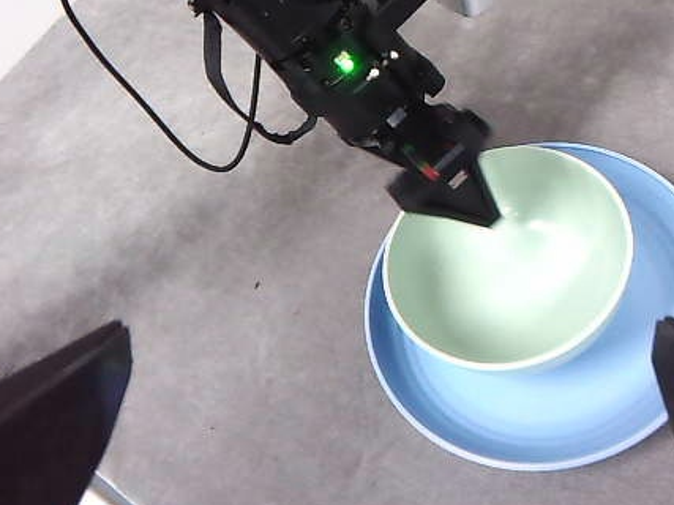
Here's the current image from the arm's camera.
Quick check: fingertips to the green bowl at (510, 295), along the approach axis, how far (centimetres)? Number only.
25.6

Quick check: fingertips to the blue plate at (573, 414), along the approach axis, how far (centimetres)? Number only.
19.7

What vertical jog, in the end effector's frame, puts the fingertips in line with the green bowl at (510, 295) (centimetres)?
down by 14.5

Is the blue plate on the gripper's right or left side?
right

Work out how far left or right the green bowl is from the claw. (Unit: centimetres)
right by 6.9

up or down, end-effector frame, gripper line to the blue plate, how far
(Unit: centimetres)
down by 18.1

